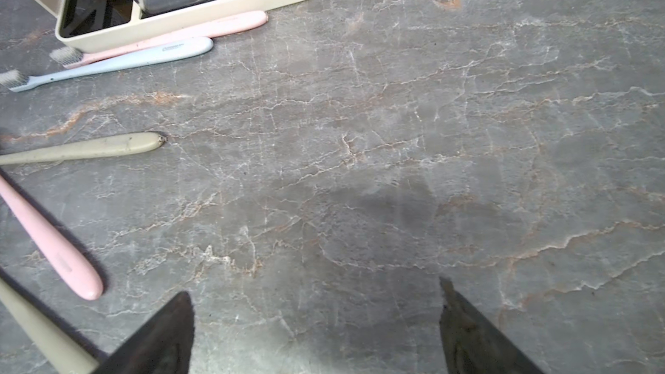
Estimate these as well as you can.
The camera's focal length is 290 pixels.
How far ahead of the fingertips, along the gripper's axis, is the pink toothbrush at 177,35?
19.4 centimetres
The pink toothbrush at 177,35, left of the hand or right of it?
Left
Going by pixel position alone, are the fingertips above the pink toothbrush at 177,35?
No
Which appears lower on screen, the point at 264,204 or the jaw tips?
The jaw tips
